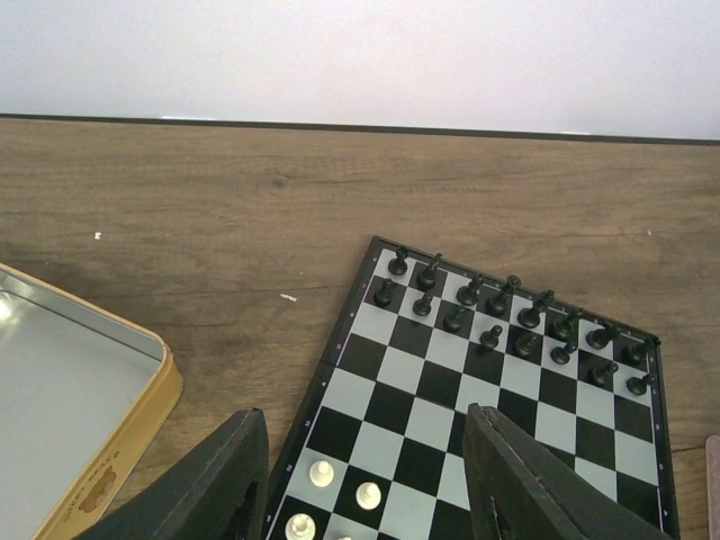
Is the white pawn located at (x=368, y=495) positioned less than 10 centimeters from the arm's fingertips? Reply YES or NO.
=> NO
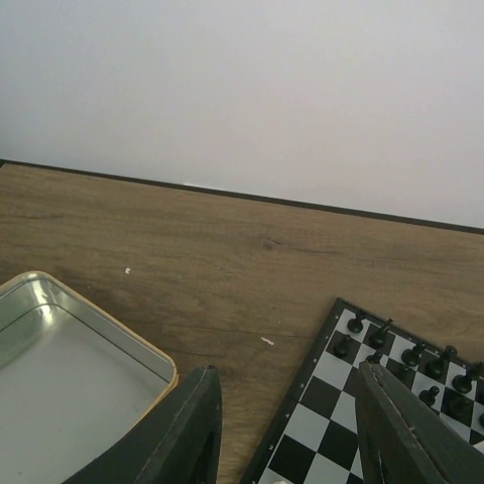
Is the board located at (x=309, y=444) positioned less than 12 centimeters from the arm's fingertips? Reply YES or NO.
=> NO
